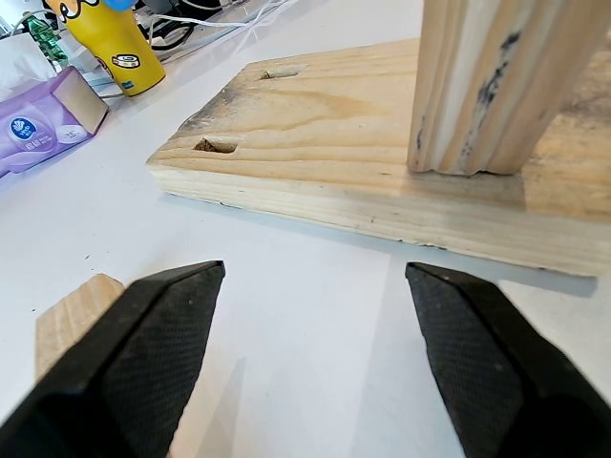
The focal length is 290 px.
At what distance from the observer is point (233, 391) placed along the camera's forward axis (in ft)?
0.337

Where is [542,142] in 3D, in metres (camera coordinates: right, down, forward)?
(0.080, -0.037, 0.099)

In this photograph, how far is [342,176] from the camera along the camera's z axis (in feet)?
0.396

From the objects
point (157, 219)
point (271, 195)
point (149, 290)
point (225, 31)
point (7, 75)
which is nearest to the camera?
point (149, 290)

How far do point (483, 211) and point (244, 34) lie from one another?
1.524 ft

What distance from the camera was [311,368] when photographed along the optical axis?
99 mm

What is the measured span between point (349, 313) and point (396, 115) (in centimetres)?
9.4

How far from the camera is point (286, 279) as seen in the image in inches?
4.92

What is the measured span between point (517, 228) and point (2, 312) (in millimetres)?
279

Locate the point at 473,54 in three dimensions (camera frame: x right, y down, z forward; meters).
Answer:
(0.036, -0.044, 0.065)

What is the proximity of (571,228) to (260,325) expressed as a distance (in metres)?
0.106

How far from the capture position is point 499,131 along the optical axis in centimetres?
8.0

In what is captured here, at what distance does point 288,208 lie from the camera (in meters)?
0.142

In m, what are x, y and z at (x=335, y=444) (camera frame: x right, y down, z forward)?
(0.007, 0.056, 0.083)

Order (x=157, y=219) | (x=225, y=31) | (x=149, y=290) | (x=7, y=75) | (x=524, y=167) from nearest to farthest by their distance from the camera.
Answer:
(x=149, y=290) → (x=524, y=167) → (x=157, y=219) → (x=7, y=75) → (x=225, y=31)

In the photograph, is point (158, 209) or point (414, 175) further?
point (158, 209)

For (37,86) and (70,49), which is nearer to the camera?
(37,86)

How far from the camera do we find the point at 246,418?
9.6 centimetres

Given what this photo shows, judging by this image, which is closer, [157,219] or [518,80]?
[518,80]

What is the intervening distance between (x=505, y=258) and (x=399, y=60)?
131 mm

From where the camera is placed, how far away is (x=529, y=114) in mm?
73

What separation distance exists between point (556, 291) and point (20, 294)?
0.283m

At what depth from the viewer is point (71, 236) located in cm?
21.2
